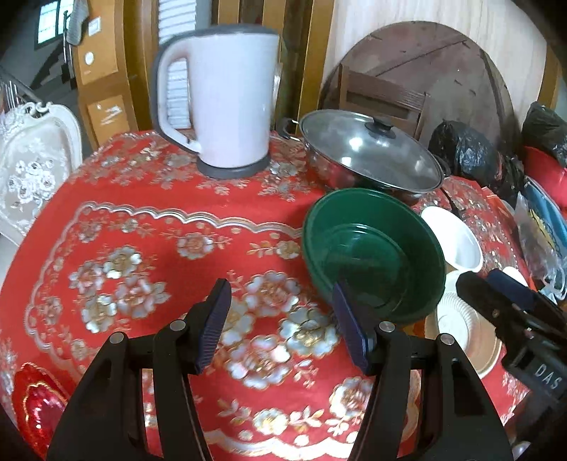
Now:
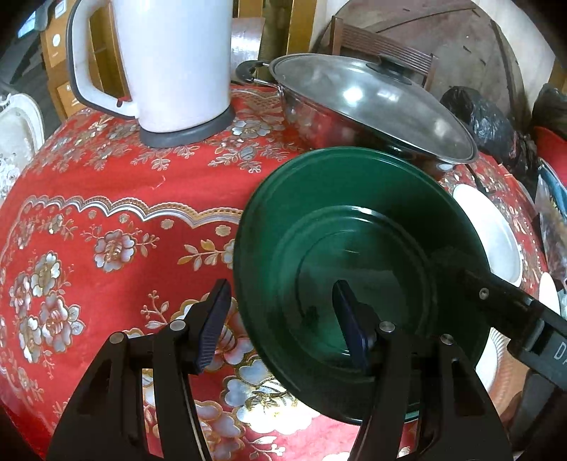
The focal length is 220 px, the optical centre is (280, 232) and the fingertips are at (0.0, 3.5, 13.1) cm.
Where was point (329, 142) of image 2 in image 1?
[339, 182]
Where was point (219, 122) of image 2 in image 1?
[261, 163]
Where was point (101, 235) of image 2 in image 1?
[181, 236]
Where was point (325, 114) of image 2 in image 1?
[335, 165]
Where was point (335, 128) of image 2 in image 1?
[342, 174]
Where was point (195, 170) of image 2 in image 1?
[249, 197]
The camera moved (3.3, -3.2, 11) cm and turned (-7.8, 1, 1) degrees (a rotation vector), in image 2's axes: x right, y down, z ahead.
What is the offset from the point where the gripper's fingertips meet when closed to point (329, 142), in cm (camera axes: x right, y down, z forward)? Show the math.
Match in image 1: (339, 182)
Lens distortion: small
With the camera's turn undone = (339, 182) rotated by (7.8, -1, -1) degrees = (336, 149)
Disparity in x = 336 - 329 = 7 px, too small to triangulate
Depth by eye ≈ 18.2 cm
Right of the camera ≈ 4.4 cm
Down from the camera ≈ -8.2 cm
Offset = (right, down, depth) - fingertips = (4.4, -8.2, 18.2) - (0.0, 3.5, 13.1) = (4.4, -11.7, 5.1) cm
If I closed now, would that point be between the fingertips? no
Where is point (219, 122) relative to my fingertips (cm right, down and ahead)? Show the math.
Match in image 1: (261, 163)
Lens distortion: too large to triangulate
Depth by eye ≈ 23.9 cm
Right of the camera ≈ -7.5 cm
Down from the camera ≈ -13.6 cm
Offset = (right, down, depth) - fingertips = (-7.5, -13.6, 23.9) - (0.0, 3.5, 13.1) = (-7.5, -17.1, 10.8) cm
If I closed now, would that point be between the fingertips? no
